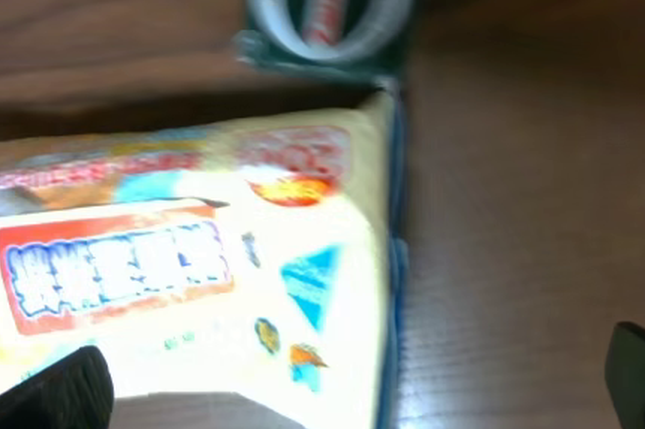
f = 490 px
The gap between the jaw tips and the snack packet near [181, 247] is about 0.109 m.
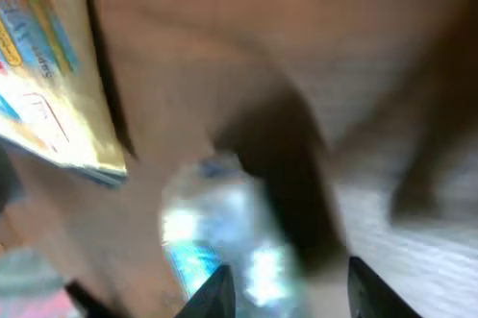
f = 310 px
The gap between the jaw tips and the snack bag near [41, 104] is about 0.140 m.
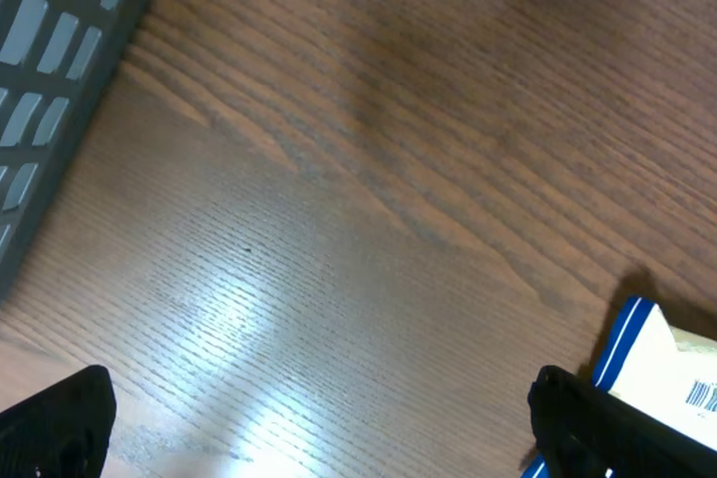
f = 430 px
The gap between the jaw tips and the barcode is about 0.295 m.
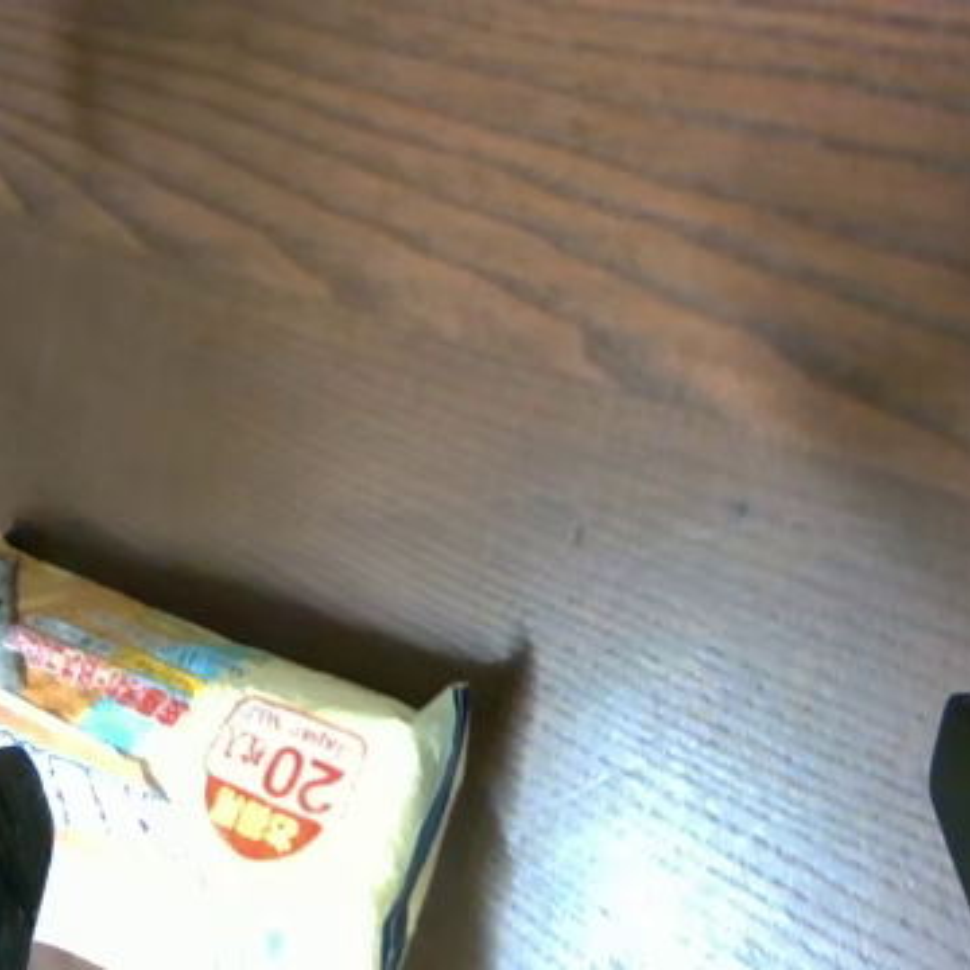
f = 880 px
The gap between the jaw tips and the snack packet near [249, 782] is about 0.125 m.
